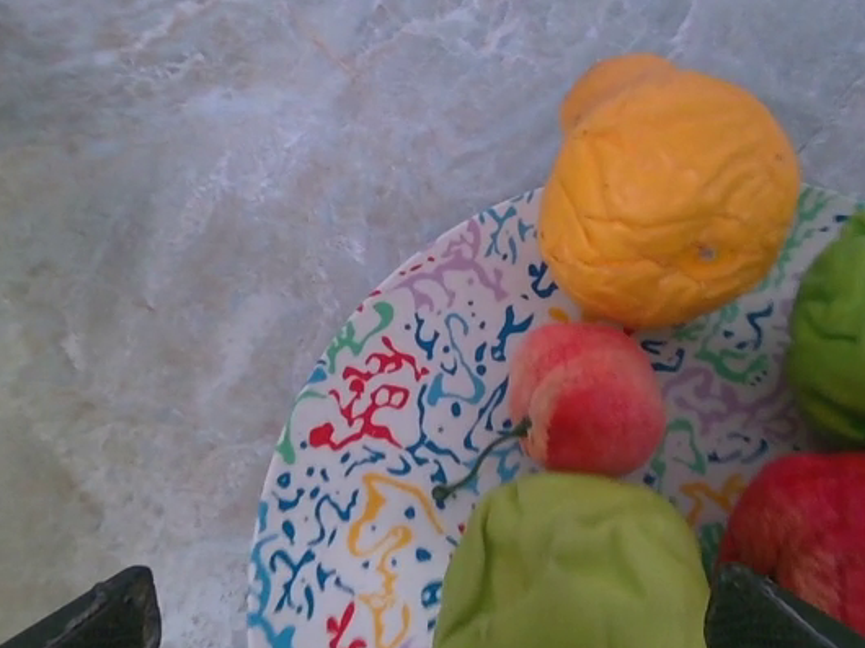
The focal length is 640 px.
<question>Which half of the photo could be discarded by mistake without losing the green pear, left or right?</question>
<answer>left</answer>
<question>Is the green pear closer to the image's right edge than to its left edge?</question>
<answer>yes</answer>
